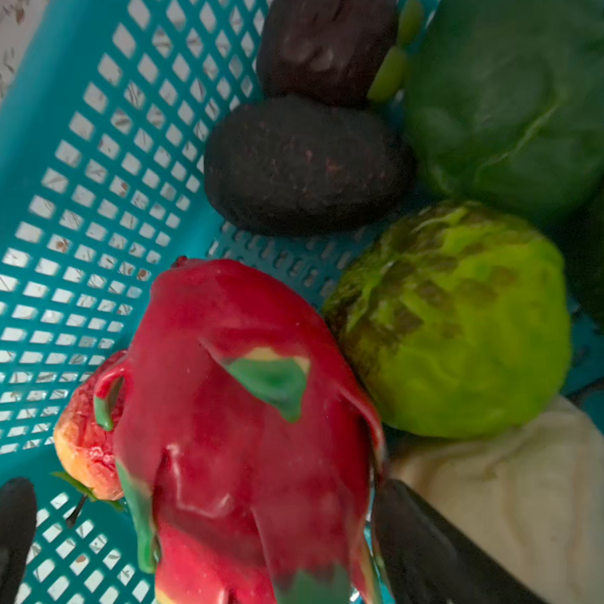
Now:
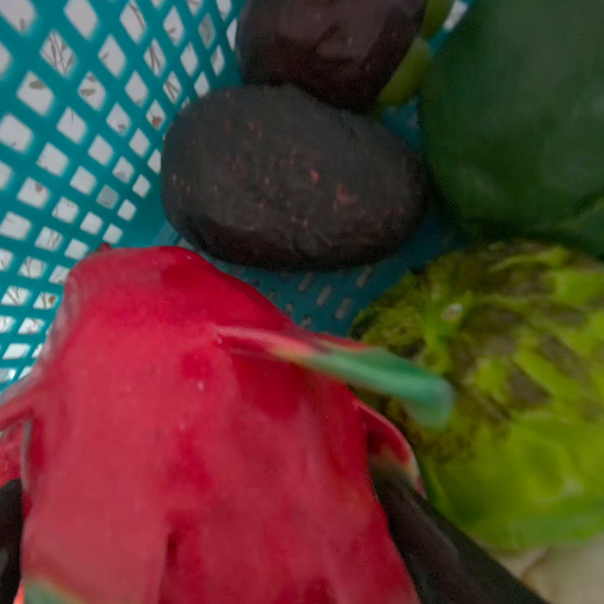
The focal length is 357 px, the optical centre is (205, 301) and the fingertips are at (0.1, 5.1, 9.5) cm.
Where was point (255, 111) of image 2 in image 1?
[264, 115]
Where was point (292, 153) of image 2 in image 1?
[292, 140]
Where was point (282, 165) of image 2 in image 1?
[285, 150]
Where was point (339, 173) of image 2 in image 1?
[327, 150]
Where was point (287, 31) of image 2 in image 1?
[286, 57]
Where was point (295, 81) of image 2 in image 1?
[297, 90]
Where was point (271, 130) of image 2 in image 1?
[276, 126]
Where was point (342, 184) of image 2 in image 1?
[330, 158]
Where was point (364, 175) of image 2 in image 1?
[347, 150]
